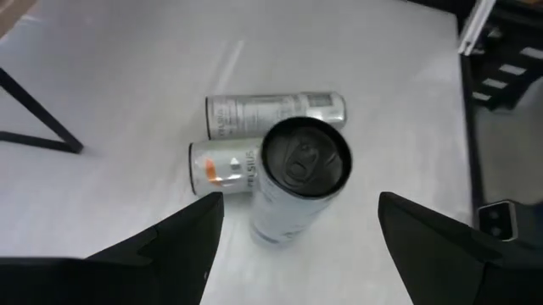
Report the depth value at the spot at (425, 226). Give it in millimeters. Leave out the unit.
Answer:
76
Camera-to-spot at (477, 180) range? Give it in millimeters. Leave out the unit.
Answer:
360
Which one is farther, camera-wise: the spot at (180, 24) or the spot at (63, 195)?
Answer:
spot at (180, 24)
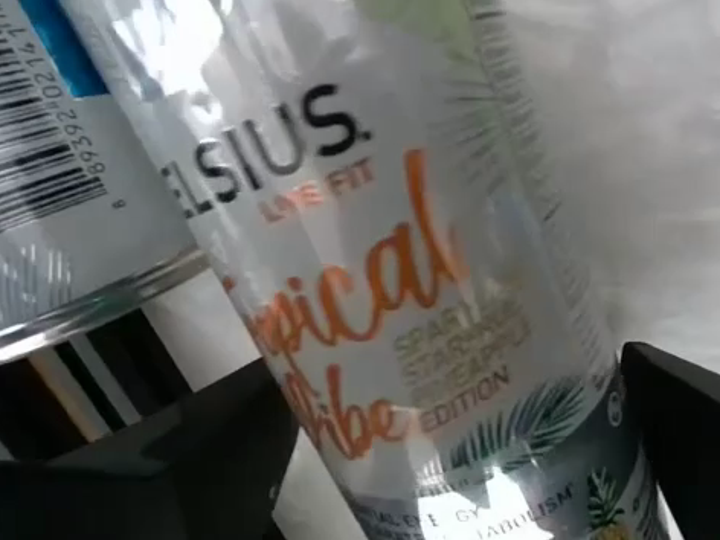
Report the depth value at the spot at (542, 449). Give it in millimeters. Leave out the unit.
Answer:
67
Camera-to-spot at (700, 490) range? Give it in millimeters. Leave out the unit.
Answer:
72
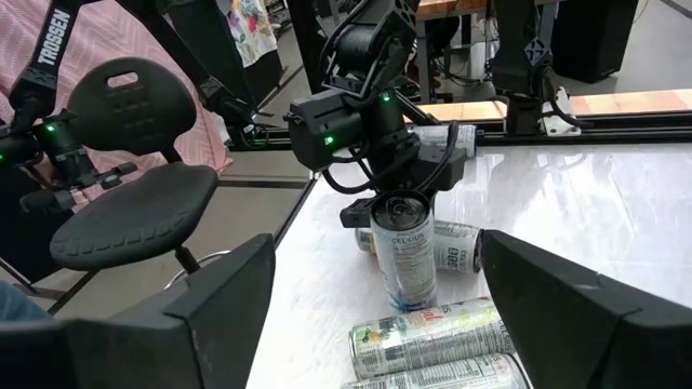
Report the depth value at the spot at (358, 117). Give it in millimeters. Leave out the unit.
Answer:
348
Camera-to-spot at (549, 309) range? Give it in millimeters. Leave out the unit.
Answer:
74
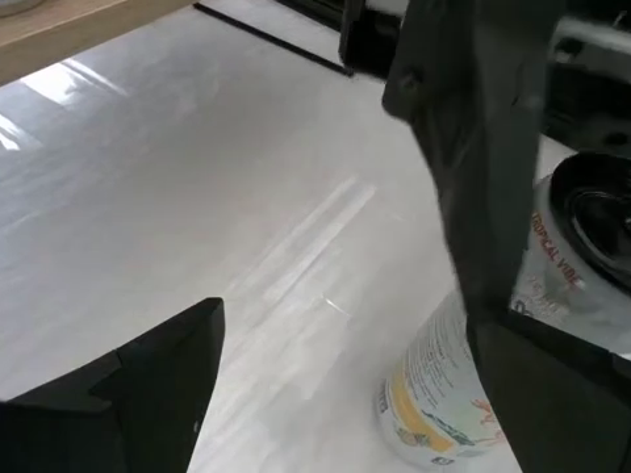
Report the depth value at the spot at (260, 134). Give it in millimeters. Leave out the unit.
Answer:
352
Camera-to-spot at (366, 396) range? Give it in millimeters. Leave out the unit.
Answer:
230
